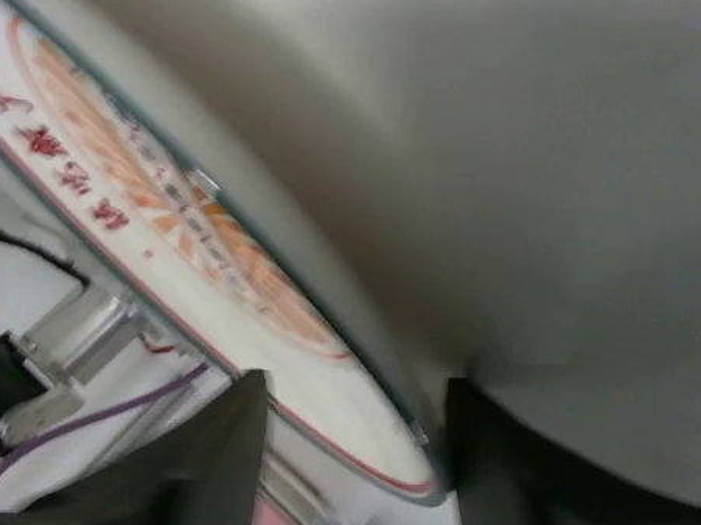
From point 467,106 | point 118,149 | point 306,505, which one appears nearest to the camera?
point 467,106

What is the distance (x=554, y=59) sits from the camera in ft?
0.202

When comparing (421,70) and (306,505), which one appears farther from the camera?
(306,505)

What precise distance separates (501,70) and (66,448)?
2.805ft

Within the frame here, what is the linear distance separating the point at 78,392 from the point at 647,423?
503 mm

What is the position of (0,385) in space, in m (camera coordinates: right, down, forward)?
(-0.261, 0.092, 0.454)

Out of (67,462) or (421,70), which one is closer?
(421,70)

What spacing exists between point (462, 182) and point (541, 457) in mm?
42

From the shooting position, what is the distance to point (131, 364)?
0.823 meters

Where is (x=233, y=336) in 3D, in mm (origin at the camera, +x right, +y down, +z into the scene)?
(-46, 30, 244)

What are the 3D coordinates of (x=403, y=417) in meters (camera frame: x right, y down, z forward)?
(0.009, 0.026, 0.102)

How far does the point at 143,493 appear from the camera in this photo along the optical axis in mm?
75

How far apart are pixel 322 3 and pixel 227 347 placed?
18.7cm

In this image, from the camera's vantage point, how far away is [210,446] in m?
0.095

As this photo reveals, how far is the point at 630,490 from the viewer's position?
0.076 meters

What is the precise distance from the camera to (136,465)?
0.288 feet

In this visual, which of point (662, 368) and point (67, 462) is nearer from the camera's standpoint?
point (662, 368)

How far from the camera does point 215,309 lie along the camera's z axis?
24.5 cm

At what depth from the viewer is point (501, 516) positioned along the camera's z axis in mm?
89

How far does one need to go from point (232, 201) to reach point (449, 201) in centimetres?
3.2

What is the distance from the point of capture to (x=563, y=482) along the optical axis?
0.261 feet

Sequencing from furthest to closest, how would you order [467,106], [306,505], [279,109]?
[306,505] > [279,109] > [467,106]

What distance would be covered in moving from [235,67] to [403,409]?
0.212ft
